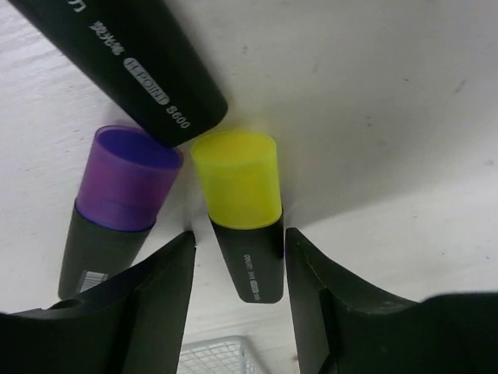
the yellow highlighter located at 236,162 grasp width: 26 mm
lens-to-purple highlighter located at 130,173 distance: 98 mm
